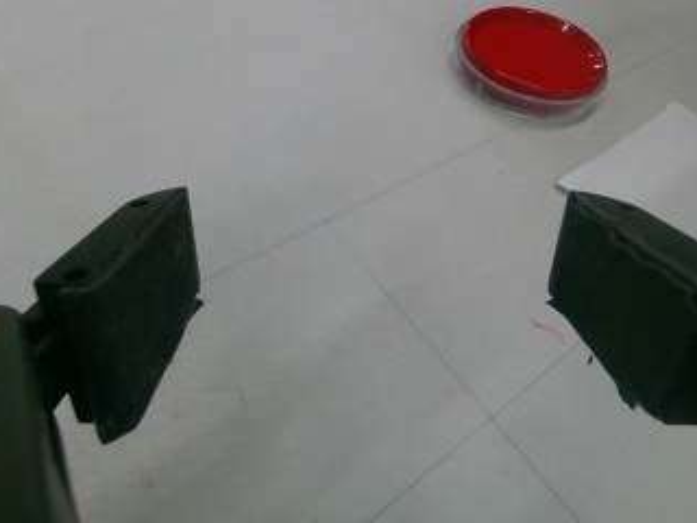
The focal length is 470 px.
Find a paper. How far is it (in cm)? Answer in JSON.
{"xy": [676, 168], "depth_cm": 22.5}
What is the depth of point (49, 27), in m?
0.23
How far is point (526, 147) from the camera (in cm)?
22.2
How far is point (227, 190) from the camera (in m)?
0.19
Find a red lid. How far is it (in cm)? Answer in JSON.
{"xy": [528, 49], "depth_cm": 24.7}
